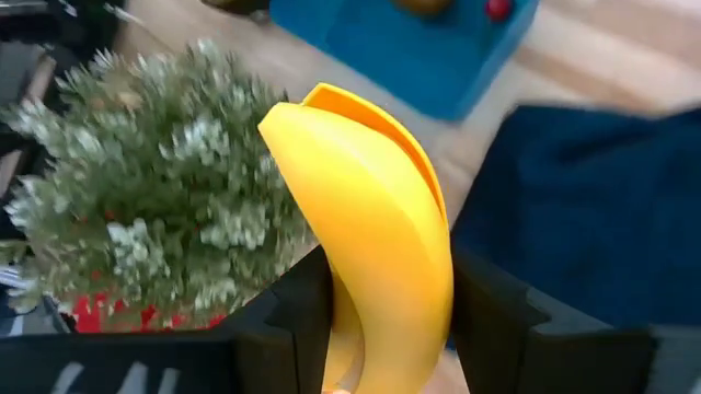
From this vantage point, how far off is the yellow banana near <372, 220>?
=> About 7.8 cm.
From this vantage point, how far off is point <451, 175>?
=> About 29.4 cm.
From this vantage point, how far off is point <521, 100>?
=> About 27.2 cm.
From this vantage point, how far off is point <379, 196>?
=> About 7.6 cm.
